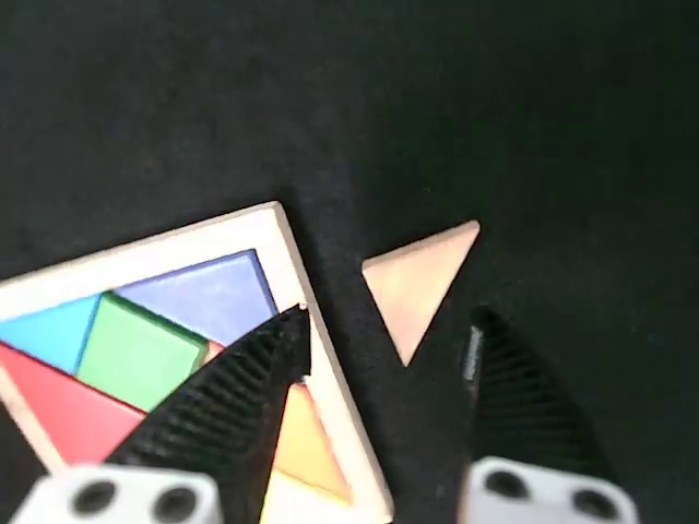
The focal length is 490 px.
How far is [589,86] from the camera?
126 mm

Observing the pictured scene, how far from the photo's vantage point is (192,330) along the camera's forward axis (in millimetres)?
162

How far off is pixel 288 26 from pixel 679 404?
0.160 m

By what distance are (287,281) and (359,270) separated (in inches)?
0.88

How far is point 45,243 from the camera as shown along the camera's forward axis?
16.3 cm

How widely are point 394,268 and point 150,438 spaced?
8.0 cm

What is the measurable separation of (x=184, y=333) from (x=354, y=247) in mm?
62

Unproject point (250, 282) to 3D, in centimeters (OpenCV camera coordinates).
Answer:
(-2.8, 0.8, 15.2)

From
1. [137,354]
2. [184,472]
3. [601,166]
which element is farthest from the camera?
[137,354]

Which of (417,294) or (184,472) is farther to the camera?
(417,294)

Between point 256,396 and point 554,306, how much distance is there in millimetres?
94

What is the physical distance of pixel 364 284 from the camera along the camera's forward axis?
0.498 ft

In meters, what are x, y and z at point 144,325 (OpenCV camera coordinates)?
(-0.065, 0.023, 0.162)

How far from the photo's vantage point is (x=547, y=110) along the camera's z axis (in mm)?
129

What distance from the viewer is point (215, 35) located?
0.133m

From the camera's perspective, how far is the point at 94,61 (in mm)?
140

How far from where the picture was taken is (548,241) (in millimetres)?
140

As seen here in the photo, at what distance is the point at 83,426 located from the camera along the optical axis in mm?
179

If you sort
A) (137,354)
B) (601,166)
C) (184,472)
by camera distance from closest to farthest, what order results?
(184,472) → (601,166) → (137,354)

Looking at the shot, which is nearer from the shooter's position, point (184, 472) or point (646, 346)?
point (184, 472)

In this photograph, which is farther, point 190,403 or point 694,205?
point 694,205

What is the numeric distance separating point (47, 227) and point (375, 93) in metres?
0.113

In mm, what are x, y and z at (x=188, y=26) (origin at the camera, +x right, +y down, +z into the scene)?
(-41, -61, 133)
